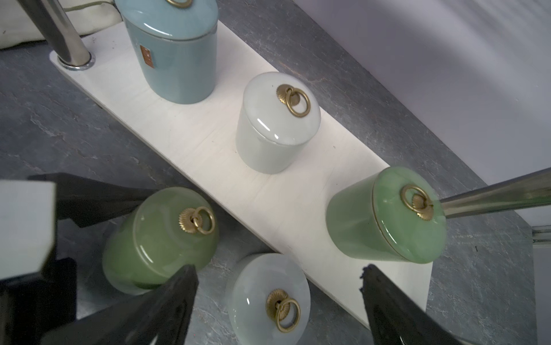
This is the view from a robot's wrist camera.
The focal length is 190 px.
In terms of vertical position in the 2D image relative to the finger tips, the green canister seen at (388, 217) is further up.
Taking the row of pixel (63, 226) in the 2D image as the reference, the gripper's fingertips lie below it.
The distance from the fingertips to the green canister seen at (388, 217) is 111 mm.
